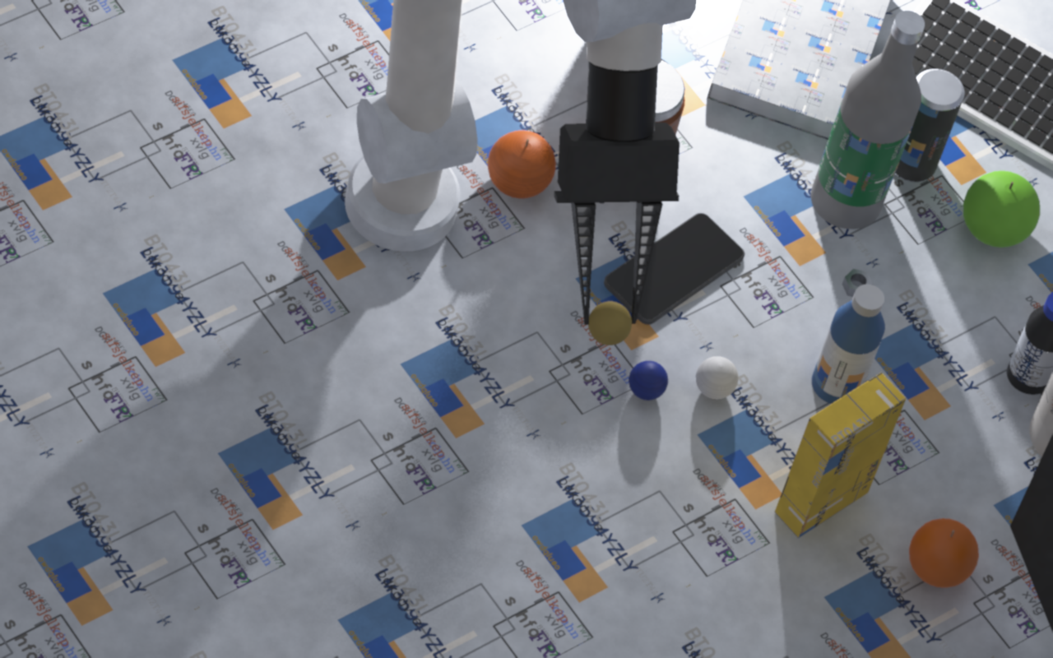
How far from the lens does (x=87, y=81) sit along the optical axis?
4.436m

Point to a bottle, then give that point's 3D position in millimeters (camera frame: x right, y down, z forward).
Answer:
(850, 345), at (320, 16, 4262)

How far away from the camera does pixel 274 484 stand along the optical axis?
13.771 ft

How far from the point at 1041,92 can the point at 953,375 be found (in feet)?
1.244

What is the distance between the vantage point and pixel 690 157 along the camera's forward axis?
4496 mm

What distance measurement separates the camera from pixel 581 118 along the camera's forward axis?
4.504m

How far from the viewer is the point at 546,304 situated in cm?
436.5

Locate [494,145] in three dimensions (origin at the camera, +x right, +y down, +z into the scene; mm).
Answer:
(-32, -187, 4408)

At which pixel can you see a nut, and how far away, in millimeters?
(855,277), 4433 millimeters

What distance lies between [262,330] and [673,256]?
436 mm

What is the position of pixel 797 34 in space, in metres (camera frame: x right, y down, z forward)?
(0.288, -0.313, 4.574)

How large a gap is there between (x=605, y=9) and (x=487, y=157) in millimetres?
732

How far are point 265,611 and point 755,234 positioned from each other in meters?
0.697

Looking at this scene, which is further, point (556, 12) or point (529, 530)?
point (556, 12)

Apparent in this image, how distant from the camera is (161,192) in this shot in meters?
4.371

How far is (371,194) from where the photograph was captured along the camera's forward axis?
436.6 centimetres

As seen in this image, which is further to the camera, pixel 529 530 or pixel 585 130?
pixel 529 530

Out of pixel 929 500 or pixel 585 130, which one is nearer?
pixel 585 130

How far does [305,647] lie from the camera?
4.101 meters
